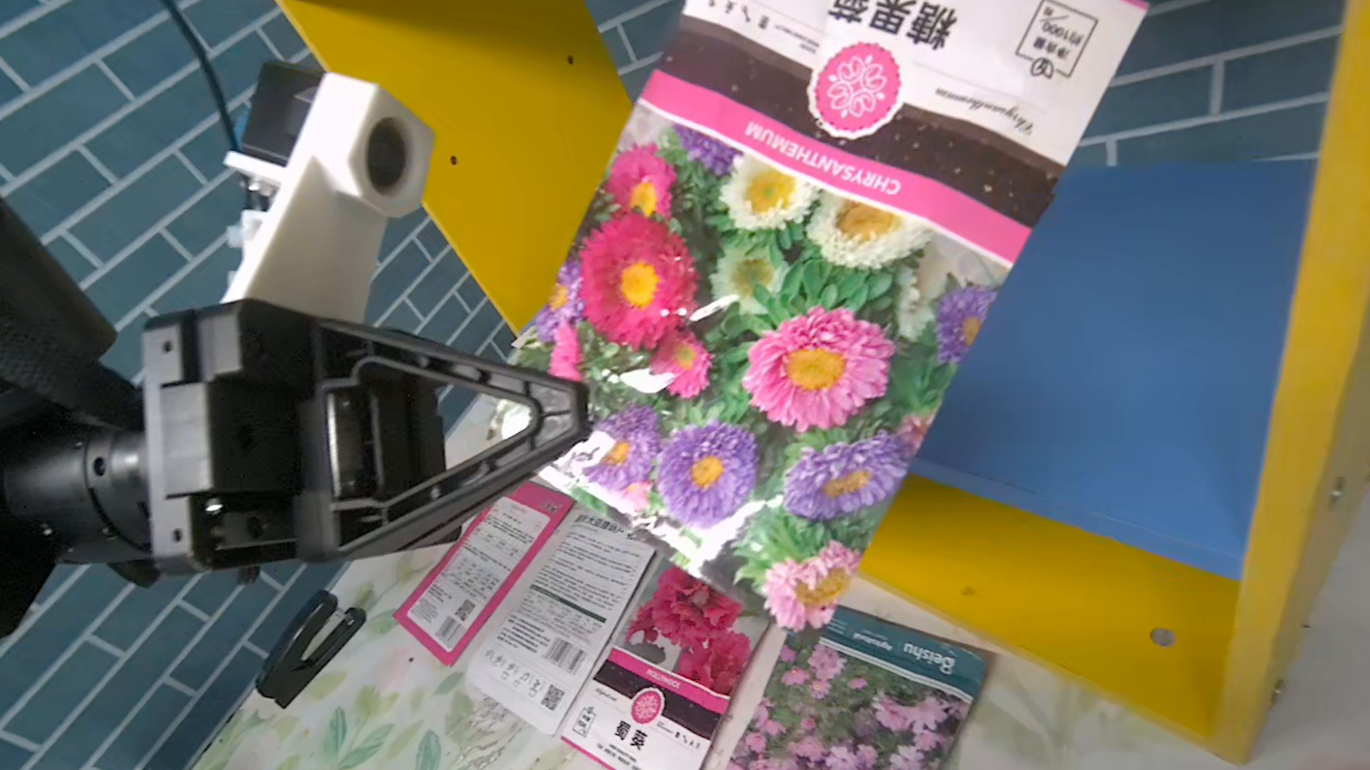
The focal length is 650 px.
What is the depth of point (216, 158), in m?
0.678
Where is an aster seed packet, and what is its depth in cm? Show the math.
Position in the image: (871, 97)
Endpoints: (620, 142), (981, 325)
Span in the image = √((981 - 620)² + (325 - 142)²) = 405 px
Physical span ≈ 12.2 cm
Depth = focal length · physical span / span in the image = 650 · 12.2 / 405 = 19.6 cm
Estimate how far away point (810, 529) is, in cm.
18.8
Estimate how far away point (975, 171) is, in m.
0.182
